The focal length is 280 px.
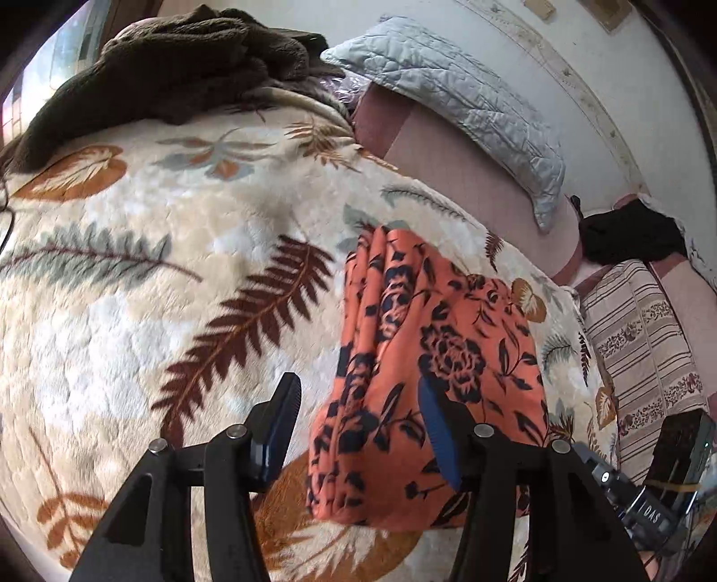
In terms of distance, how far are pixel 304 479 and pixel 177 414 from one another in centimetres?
8.6

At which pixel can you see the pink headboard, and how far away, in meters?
(470, 184), 0.542 meters

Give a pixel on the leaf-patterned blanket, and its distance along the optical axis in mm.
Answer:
[135,277], 148 mm

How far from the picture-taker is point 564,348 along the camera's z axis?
45.6 cm

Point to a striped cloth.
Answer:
(645, 340)

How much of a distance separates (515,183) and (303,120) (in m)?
0.482

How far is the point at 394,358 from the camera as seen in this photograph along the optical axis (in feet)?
0.573

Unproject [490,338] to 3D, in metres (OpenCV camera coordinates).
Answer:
(0.128, 0.029, 0.241)

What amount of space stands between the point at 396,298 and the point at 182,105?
39.5 cm

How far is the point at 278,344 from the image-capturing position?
0.186 meters

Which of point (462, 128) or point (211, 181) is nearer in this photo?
point (211, 181)

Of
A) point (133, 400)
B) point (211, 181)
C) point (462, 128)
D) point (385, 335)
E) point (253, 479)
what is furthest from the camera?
point (462, 128)

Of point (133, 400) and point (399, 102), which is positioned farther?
point (399, 102)

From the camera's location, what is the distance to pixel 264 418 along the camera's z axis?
8.1cm

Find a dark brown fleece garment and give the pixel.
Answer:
[179,62]

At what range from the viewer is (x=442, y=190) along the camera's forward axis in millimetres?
562

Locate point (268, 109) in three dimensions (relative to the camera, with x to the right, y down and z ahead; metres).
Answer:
(-0.152, -0.339, 0.363)

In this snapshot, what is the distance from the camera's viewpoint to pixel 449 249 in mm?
404

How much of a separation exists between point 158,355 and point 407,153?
571 millimetres

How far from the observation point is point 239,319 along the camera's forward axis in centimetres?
17.6

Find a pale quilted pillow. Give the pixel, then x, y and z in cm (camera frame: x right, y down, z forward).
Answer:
(465, 102), at (20.2, -38.3, 37.8)

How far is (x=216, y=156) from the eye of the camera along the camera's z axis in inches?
10.10
